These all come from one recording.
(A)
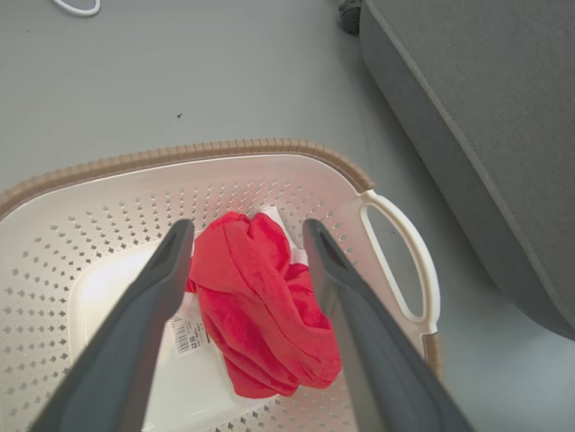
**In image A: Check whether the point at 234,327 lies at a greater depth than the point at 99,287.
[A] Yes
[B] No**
B

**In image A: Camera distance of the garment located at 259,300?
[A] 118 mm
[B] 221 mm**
B

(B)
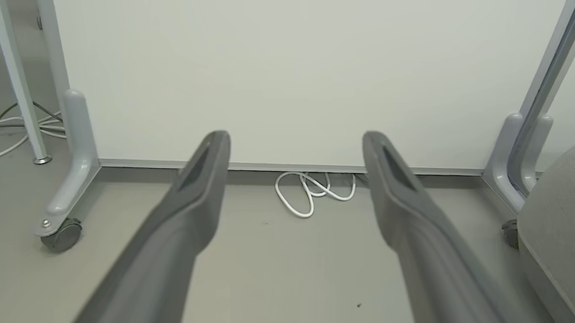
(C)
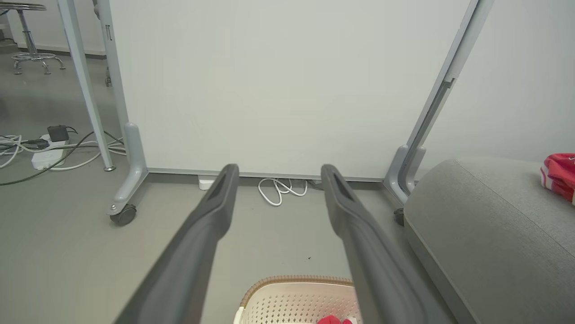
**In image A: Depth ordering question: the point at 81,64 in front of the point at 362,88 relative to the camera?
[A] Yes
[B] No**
A

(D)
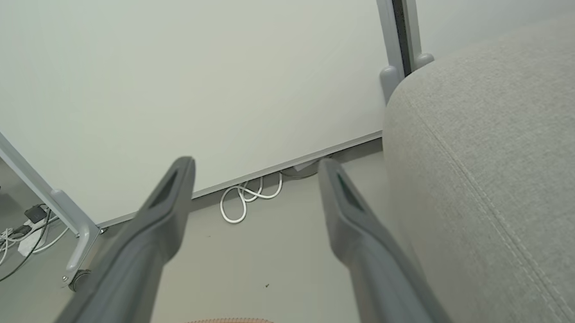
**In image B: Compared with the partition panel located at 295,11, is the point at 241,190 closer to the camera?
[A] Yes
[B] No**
B

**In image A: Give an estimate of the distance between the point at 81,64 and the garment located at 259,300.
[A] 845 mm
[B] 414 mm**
B

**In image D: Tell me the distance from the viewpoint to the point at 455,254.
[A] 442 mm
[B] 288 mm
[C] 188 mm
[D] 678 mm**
B

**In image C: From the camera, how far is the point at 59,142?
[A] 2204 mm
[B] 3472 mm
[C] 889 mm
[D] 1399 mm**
C

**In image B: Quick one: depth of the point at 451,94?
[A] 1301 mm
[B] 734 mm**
B

